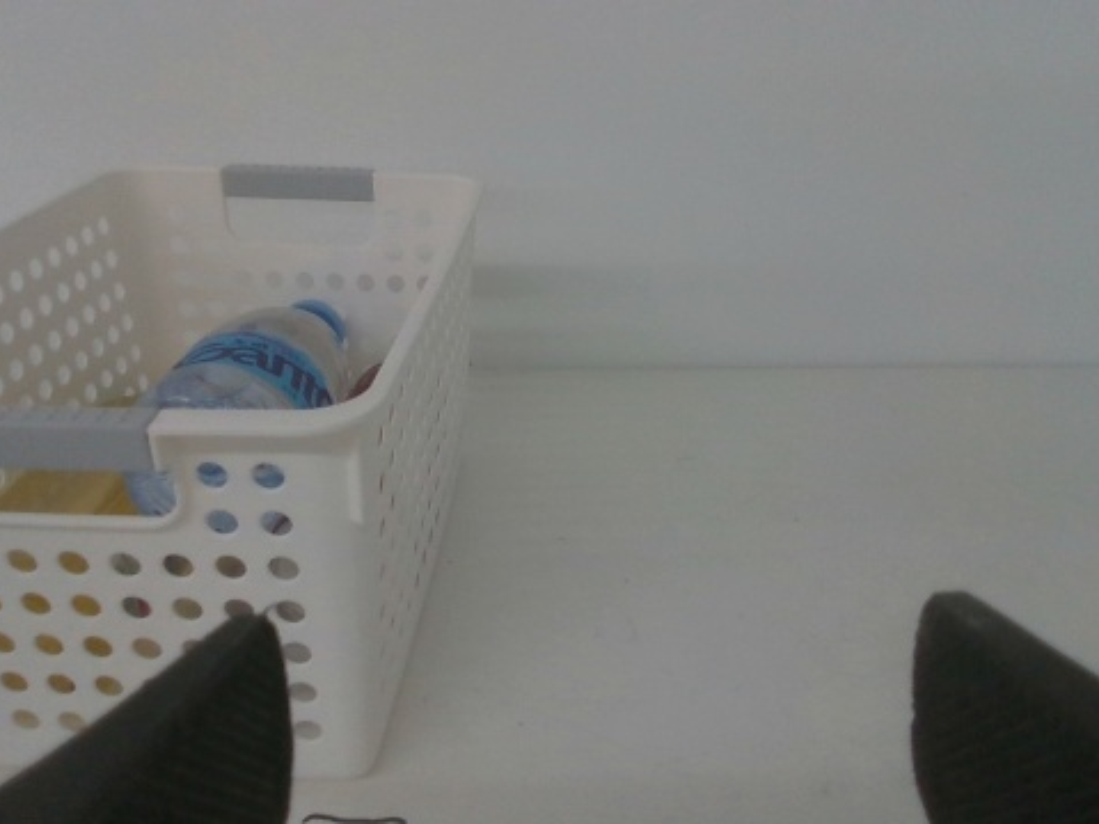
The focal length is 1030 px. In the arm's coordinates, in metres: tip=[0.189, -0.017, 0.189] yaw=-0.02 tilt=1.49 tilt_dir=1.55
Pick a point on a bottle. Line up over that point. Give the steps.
Bottle: pixel (266, 365)
Going straight down, the gripper lands: below the image
Error right in the image ≈ -0.114 m
Error up in the image ≈ 0.261 m
Image right, in the arm's axes = (cos(yaw), sin(yaw)) = (cos(-0.02), sin(-0.02)) = (1.000, -0.020)
Image up, in the arm's axes = (-sin(yaw), cos(yaw)) = (0.020, 1.000)
Move = error right × image right + error up × image up = -0.114 × (1.000, -0.020) + 0.261 × (0.020, 1.000) = (-0.109, 0.263) m
Target = tip + move = (0.189, -0.017) + (-0.109, 0.263) = (0.080, 0.246) m
Distance to move = √((-0.109)² + 0.263²) = 0.285 m
Lined up already (within 0.02 m)? 0.285 ≥ 0.02, so no
